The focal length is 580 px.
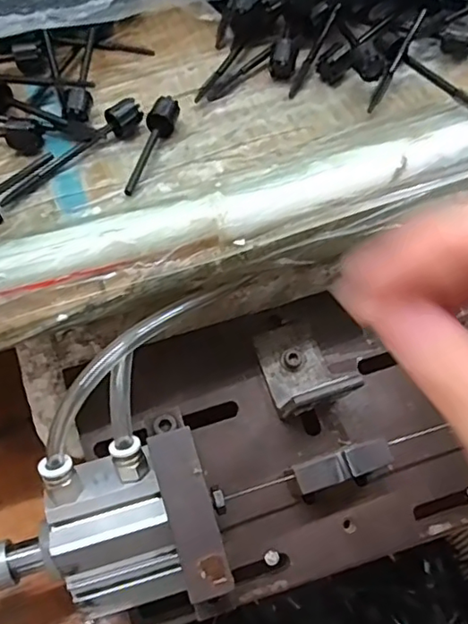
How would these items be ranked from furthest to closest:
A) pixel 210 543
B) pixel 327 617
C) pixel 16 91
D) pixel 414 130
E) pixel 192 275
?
pixel 327 617
pixel 16 91
pixel 414 130
pixel 192 275
pixel 210 543

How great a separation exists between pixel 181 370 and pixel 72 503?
0.349 ft

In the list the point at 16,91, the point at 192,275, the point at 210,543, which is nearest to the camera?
the point at 210,543

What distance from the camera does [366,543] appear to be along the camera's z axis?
307 millimetres

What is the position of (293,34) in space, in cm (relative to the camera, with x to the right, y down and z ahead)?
(3.4, -16.0, 35.5)

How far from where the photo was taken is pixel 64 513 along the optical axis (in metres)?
0.24

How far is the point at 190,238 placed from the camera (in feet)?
0.84

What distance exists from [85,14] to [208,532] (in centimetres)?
27.0

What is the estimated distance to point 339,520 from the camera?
1.012ft

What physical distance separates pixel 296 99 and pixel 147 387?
177 millimetres

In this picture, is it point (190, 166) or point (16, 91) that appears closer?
point (190, 166)

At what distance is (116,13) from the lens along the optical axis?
0.33 meters

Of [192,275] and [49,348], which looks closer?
[192,275]

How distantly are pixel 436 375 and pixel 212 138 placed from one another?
202 millimetres

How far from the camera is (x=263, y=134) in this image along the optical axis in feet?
1.03

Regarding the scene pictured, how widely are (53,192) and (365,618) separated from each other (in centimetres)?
36.1

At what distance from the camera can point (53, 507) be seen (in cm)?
24.4

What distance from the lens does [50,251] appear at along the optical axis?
0.24 meters

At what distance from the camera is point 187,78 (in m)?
0.34

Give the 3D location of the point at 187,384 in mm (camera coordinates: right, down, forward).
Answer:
(-27, 42, 328)

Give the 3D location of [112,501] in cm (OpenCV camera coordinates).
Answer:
(-5.4, 8.4, 25.1)

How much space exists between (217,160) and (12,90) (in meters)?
0.13

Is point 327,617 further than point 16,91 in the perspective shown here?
Yes
